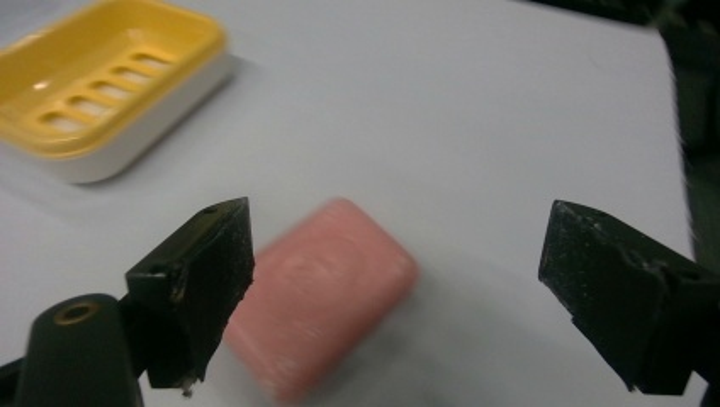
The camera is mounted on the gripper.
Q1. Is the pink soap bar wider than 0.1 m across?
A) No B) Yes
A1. A)

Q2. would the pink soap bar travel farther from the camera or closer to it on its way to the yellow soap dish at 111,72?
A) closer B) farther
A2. B)

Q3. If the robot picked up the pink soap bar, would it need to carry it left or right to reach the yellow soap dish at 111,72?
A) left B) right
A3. A)

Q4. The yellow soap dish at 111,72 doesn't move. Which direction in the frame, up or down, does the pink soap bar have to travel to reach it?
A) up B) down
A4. A)

